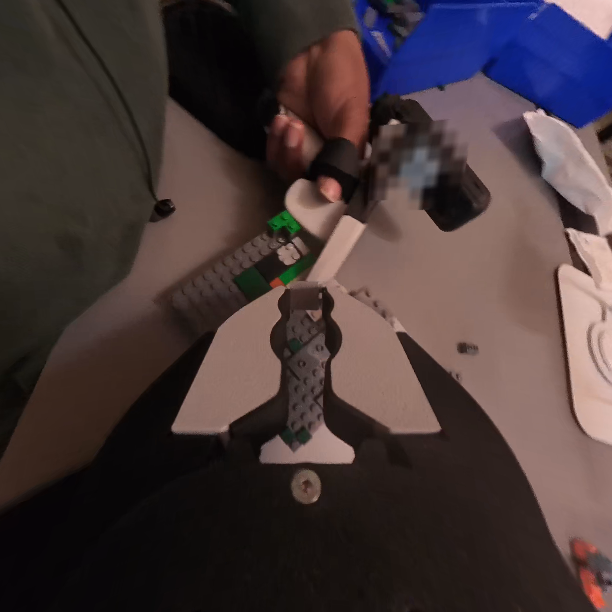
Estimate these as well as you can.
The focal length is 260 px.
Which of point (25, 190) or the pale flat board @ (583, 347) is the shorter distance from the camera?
Point (25, 190).

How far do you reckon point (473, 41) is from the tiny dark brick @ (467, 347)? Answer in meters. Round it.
0.39 meters.

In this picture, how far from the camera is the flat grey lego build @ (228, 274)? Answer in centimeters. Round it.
17 centimeters.

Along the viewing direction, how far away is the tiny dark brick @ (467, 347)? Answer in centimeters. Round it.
26 centimeters.

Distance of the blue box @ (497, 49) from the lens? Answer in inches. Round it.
15 inches.

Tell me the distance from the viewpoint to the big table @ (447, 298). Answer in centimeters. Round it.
28 centimeters.

